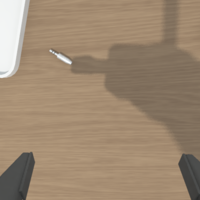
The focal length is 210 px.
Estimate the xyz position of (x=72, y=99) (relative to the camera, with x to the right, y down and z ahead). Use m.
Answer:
(-0.039, 0.000, 0.294)

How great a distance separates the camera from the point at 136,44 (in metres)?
0.280

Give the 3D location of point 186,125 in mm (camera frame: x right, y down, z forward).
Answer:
(115, 35, 289)

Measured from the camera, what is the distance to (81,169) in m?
0.306

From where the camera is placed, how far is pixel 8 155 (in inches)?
12.24

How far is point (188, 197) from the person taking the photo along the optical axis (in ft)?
0.985

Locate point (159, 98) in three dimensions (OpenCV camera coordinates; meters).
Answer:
(0.080, -0.002, 0.287)

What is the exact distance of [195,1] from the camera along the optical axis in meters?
0.270

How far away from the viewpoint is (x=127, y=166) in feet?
0.987

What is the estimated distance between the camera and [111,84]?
0.288m

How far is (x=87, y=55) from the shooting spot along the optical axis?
0.938ft

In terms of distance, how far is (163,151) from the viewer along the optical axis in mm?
295
